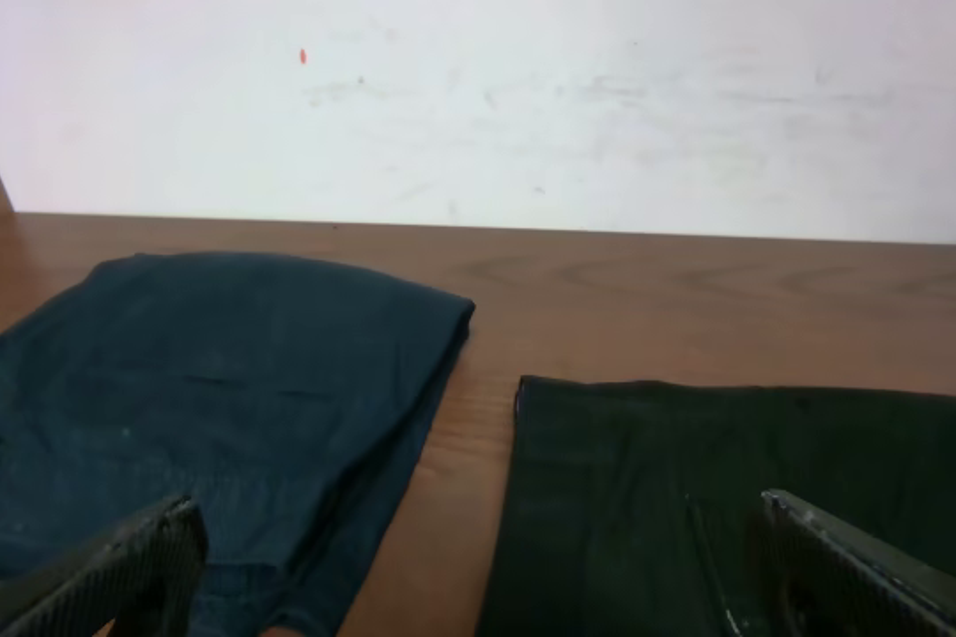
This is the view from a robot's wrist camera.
Input: If every pixel's y were replaced by height minus y, which side would the navy garment at <220, 377> land on, left or right?
A. right
B. left
Output: B.
Input: If the robot grabbed at the view's centre and missed the dark cloth at <648, 459>, on which side of the dark cloth at <648, 459> did that attempt land, right or left?
A. left
B. right
Output: A.
